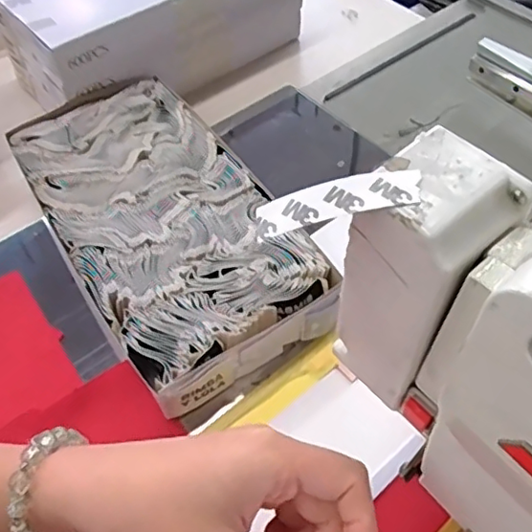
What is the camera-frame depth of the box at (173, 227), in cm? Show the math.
Edges: (70, 102), (259, 380)
Real span across the line of sight ≈ 28.6 cm
Span in pixels = √((259 − 70)² + (380 − 102)²) = 336 px
Focal length ≈ 580 px
Depth = focal length × real span / span in pixels = 580 × 28.6 / 336 = 49.4 cm
